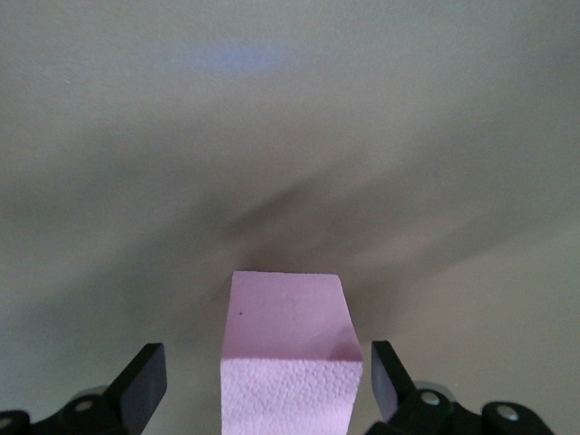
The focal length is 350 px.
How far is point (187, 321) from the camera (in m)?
0.21
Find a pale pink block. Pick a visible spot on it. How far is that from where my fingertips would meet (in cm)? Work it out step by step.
Where the fingertips would meet: pixel (269, 346), depth ≈ 16.4 cm
Pale pink block: pixel (293, 357), depth ≈ 13.4 cm
Forward = object depth − fingertip depth = 13.4 − 16.4 = -3.0 cm
Right of the fingertips ≈ 1.1 cm
Down from the fingertips ≈ -0.6 cm
Distance = √(forward² + right² + down²) = √((-3.0)² + 1.1² + (-0.6)²) = 3.3 cm
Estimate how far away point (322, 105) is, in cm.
15.5
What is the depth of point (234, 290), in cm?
17.4
